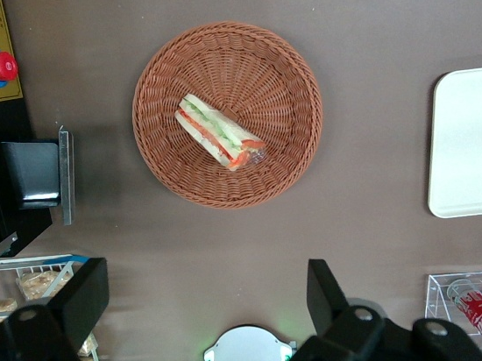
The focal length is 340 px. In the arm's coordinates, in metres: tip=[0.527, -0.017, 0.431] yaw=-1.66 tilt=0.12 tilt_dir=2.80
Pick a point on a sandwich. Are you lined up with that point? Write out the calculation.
Sandwich: pixel (217, 130)
Going straight down, the gripper lands at: (232, 126)
Gap right in the picture ≈ -0.021 m
Gap up in the picture ≈ -0.005 m
Picture right, in the arm's axes = (cos(yaw), sin(yaw)) = (cos(-1.66), sin(-1.66)) = (-0.089, -0.996)
Picture up, in the arm's axes = (-sin(yaw), cos(yaw)) = (0.996, -0.089)
Move = gap right × picture right + gap up × picture up = -0.021 × (-0.089, -0.996) + (-0.005) × (0.996, -0.089) = (-0.003, 0.021) m
Goal = tip + move = (0.527, -0.017) + (-0.003, 0.021) = (0.524, 0.004) m
Distance to move = √((-0.003)² + 0.021²) = 0.021 m
Lined up (within 0.02 m)? 0.021 ≥ 0.02, so no
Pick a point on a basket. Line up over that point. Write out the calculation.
Basket: pixel (276, 81)
Going straight down, the gripper lands at: (232, 126)
Gap right in the picture ≈ 0.069 m
Gap up in the picture ≈ 0.058 m
Picture right, in the arm's axes = (cos(yaw), sin(yaw)) = (cos(-1.66), sin(-1.66)) = (-0.089, -0.996)
Picture up, in the arm's axes = (-sin(yaw), cos(yaw)) = (0.996, -0.089)
Move = gap right × picture right + gap up × picture up = 0.069 × (-0.089, -0.996) + 0.058 × (0.996, -0.089) = (0.052, -0.074) m
Goal = tip + move = (0.527, -0.017) + (0.052, -0.074) = (0.579, -0.091) m
Distance to move = √(0.052² + (-0.074)²) = 0.090 m
Lined up to begin with (within 0.02 m)? 0.090 ≥ 0.02, so no
